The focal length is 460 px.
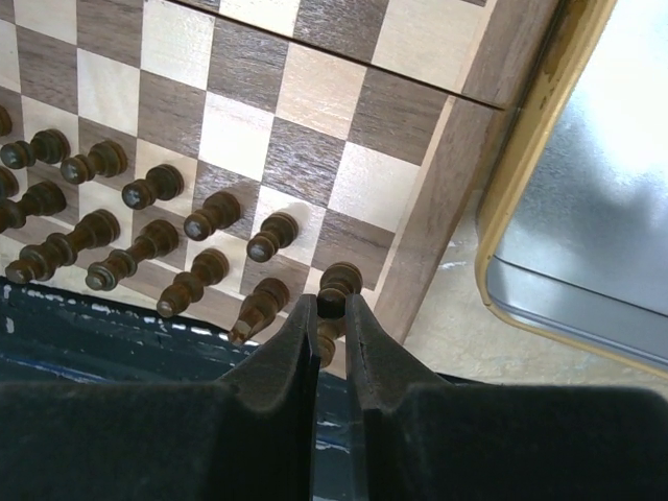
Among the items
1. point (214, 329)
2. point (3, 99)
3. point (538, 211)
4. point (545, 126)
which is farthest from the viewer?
point (214, 329)

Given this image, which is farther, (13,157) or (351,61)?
(13,157)

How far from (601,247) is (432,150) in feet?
0.281

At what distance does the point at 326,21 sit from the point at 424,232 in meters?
0.087

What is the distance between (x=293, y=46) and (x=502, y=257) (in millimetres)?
124

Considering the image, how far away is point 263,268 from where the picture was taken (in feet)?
0.701

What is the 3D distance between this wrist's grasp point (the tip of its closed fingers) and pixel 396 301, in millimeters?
60

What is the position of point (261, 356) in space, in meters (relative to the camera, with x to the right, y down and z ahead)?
(-0.015, 0.022, 0.093)

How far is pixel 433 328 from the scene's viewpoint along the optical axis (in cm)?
23.1

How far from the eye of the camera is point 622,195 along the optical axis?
7.03 inches

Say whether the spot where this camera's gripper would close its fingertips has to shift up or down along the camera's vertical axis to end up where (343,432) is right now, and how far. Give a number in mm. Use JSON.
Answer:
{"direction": "down", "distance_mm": 92}

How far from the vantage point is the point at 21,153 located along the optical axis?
193 millimetres

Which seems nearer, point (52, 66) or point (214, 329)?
point (52, 66)

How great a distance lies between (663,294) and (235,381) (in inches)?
7.55

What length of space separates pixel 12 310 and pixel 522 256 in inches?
12.84

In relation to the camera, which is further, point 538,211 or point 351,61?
point 538,211

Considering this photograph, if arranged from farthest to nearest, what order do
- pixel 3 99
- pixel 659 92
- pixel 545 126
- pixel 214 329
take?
pixel 214 329
pixel 3 99
pixel 659 92
pixel 545 126

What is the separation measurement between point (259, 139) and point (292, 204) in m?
0.030

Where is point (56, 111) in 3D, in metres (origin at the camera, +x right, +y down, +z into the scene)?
(-0.127, -0.064, 0.208)

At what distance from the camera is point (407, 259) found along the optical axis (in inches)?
7.54

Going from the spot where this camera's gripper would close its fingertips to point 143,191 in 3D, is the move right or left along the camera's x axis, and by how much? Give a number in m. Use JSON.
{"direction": "left", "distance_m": 0.077}

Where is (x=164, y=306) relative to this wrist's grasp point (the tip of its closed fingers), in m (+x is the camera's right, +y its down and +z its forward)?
(-0.068, 0.005, 0.033)

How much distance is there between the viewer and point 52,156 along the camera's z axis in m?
0.209

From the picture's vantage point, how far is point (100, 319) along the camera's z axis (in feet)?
0.953

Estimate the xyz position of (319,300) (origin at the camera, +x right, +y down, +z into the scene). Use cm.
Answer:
(-0.4, 1.6, 14.3)

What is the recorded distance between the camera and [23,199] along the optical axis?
21.5 cm

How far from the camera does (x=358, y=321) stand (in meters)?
0.114
